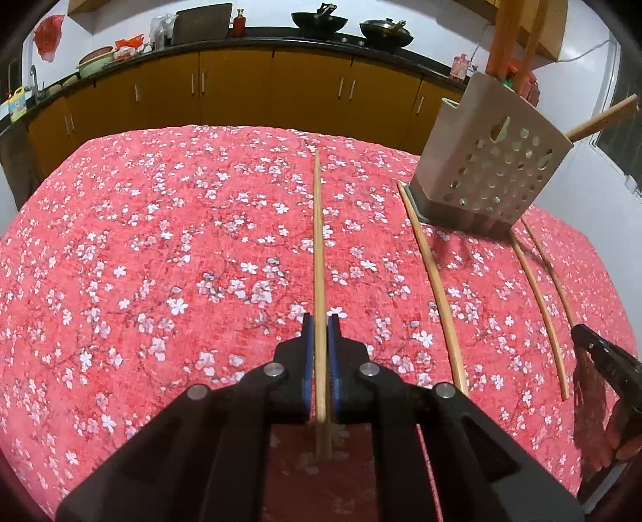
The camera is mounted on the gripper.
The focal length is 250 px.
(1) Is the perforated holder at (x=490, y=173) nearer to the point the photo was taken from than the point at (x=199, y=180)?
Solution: yes
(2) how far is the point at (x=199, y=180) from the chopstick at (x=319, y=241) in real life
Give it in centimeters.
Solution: 12.6 centimeters
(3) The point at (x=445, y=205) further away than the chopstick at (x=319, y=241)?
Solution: yes
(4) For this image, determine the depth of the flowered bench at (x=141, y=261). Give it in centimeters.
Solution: 13.3 centimeters
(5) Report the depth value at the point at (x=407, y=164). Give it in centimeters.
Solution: 27.9 centimeters
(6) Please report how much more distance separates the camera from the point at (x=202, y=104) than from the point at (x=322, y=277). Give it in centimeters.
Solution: 84.4 centimeters
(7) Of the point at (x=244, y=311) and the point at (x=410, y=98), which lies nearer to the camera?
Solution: the point at (x=244, y=311)
